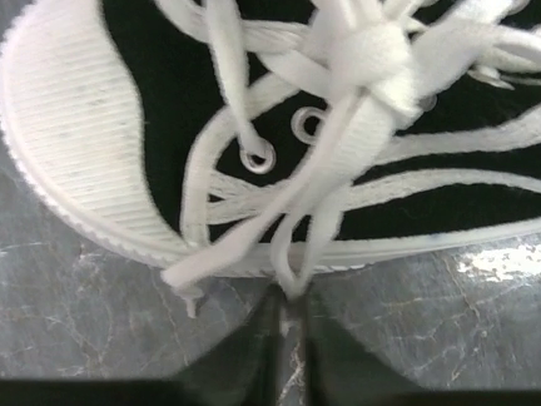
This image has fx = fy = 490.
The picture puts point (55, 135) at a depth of 134 millimetres.
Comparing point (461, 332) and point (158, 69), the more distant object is point (461, 332).
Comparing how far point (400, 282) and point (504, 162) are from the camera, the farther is point (400, 282).
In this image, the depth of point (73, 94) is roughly 131 millimetres.
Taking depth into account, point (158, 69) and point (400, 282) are 95 millimetres apart.
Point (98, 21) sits 127 millimetres from the camera.
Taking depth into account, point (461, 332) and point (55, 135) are 132 millimetres apart.
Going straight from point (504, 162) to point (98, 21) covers 102 millimetres.
